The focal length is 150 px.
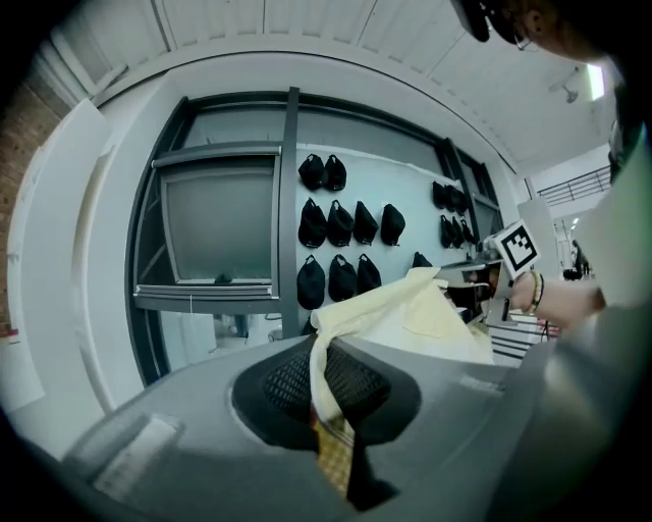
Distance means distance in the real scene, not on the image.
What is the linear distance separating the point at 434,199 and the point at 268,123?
1.48m

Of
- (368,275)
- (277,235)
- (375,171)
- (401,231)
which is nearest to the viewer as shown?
(277,235)

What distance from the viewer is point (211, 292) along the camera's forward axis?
2.055 feet

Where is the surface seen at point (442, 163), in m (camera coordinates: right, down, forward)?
(1.369, -1.062, 1.306)

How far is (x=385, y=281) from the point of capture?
2.974 ft

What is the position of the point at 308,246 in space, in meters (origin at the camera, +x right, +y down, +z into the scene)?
(-0.071, -0.062, 0.824)

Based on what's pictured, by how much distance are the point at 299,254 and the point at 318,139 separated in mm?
927

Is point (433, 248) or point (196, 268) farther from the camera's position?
point (433, 248)

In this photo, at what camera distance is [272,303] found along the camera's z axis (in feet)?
2.22

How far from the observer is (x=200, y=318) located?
2.550ft

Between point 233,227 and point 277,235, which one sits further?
point 233,227

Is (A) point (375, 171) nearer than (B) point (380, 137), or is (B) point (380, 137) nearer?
(A) point (375, 171)

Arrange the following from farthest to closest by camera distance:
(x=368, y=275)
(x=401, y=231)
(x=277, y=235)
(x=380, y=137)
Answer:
(x=380, y=137) → (x=401, y=231) → (x=368, y=275) → (x=277, y=235)

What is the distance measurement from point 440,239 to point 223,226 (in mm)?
1576

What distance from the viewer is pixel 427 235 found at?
3.342 feet

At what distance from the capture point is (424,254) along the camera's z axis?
0.99 m

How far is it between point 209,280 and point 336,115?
5.515 ft

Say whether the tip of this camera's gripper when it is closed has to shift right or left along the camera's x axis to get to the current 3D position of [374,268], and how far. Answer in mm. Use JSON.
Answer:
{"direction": "right", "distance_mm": 291}

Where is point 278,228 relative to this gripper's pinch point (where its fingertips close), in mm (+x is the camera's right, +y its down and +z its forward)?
(-207, -188, 589)

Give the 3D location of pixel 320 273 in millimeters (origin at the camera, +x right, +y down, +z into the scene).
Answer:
(-4, 79, 745)

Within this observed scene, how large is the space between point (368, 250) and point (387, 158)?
780mm

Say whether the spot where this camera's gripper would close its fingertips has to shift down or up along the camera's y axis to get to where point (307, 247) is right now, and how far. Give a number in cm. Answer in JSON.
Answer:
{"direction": "up", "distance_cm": 11.0}

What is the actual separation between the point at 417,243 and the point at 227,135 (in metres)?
1.63

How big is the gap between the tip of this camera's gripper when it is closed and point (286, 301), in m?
0.59

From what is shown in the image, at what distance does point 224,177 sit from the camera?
31.74 inches

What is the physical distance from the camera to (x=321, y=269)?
0.77m

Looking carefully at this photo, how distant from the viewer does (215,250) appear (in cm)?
87.7
